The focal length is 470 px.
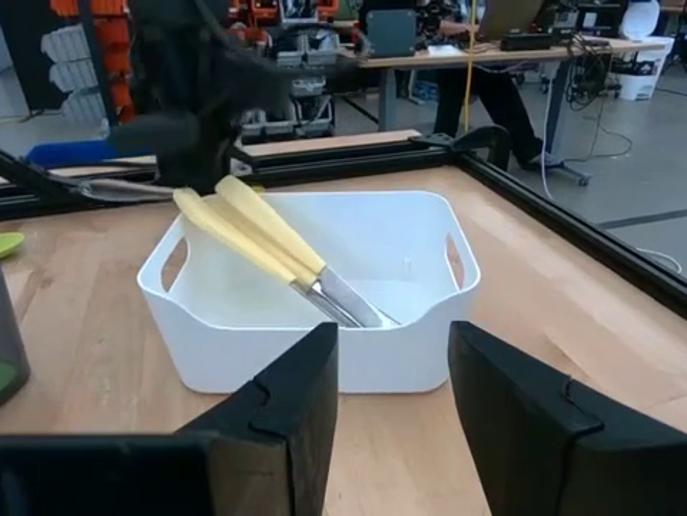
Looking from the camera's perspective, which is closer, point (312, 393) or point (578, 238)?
point (312, 393)

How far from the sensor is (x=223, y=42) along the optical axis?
0.274 meters

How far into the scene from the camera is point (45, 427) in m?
0.271

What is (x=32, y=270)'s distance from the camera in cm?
42.1

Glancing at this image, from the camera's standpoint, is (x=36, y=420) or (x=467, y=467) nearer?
(x=467, y=467)

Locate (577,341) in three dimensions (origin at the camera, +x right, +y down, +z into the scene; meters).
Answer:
(0.168, 0.060, 0.328)

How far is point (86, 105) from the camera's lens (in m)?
2.316

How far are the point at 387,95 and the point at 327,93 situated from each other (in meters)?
0.456

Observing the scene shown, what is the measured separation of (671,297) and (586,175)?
8.767 feet

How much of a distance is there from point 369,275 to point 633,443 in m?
0.331

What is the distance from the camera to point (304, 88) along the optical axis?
1993 millimetres

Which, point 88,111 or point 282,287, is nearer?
point 282,287

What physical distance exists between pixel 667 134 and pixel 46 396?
4233mm

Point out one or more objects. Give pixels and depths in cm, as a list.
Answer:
- white tray [381, 360]: 26.8 cm
- yellow-handled knives [268, 245]: 32.4 cm

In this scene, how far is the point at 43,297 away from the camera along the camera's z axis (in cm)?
38.6

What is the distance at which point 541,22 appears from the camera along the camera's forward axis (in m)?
2.578

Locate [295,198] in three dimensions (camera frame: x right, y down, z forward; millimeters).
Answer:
(-36, -45, 352)

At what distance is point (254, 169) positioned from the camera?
58.0 cm
